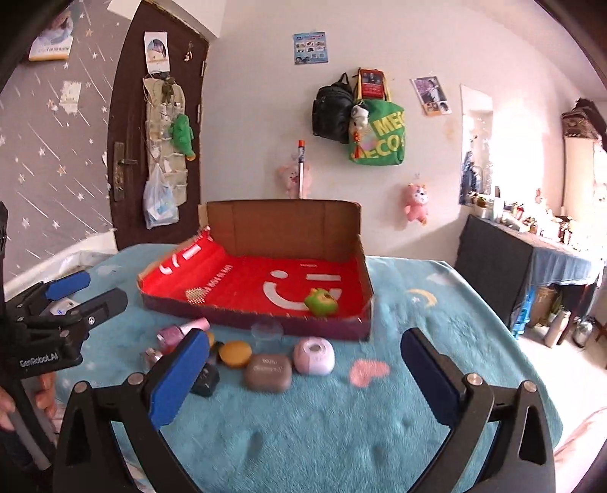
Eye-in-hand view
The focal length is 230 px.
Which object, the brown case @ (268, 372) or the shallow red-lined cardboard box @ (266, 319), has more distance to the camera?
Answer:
The more distant is the shallow red-lined cardboard box.
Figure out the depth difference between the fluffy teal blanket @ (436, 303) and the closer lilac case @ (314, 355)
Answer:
Approximately 0.125 metres.
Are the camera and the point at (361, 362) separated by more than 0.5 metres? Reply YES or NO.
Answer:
NO.
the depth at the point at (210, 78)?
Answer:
Estimated at 1.106 metres.
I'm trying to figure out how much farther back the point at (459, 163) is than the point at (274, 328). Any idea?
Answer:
0.894 metres behind.
